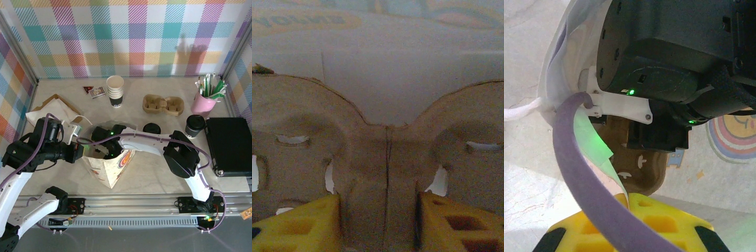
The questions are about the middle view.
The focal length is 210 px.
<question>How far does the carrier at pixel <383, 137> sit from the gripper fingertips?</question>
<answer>About 3.4 cm from the carrier at pixel <383, 137>.</answer>
